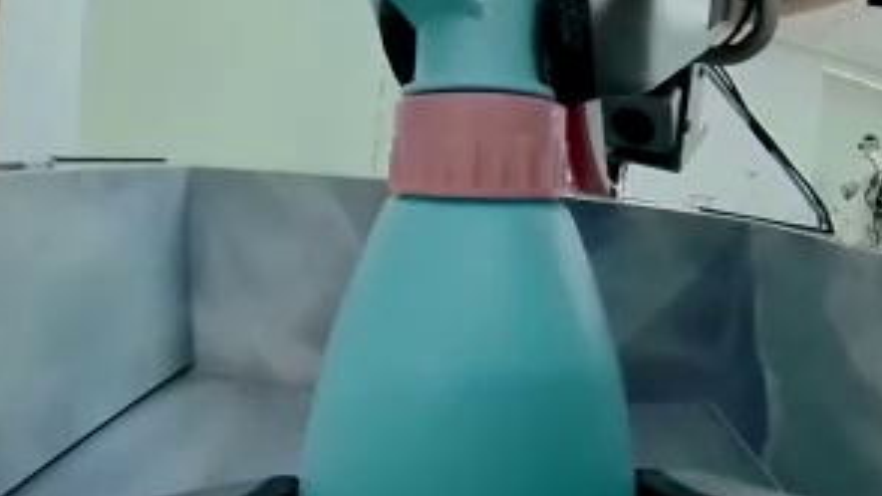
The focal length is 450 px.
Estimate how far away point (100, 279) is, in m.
0.20
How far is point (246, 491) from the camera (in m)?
0.09
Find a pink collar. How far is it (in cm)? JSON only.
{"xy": [479, 141], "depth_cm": 8.3}
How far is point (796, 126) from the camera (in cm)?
307.6
